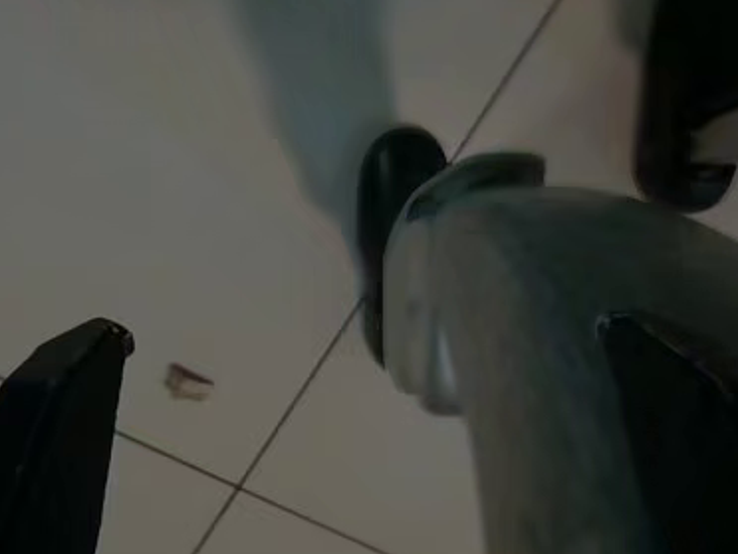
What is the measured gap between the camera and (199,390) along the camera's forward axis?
2.309 feet

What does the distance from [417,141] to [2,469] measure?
0.567 meters

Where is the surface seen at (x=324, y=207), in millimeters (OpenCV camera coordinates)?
(-37, -56, 654)

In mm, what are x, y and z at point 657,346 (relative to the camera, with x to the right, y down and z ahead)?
(35, 8, 103)

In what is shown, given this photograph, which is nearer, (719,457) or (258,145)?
(719,457)

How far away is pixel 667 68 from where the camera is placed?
0.617 metres

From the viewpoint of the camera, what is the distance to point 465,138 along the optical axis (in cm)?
64.8

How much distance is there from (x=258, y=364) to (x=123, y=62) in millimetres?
278

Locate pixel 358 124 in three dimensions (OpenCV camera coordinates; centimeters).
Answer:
(-0.9, -12.0, 63.3)

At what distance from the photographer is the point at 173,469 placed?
0.746 meters

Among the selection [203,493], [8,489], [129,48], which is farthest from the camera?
[203,493]

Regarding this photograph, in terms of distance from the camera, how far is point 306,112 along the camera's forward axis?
62.2cm

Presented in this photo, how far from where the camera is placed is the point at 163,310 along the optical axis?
66.9 centimetres

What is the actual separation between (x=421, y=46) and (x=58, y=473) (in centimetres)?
57.1

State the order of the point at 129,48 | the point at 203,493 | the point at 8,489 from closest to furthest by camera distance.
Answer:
the point at 8,489
the point at 129,48
the point at 203,493

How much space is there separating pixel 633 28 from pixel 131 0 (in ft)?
1.238

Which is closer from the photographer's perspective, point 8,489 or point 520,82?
point 8,489

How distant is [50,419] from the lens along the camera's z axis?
8.0cm

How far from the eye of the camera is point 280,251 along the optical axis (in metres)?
0.664

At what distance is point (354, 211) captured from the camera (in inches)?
25.70

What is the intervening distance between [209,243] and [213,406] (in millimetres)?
152

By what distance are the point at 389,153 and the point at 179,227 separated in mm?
178
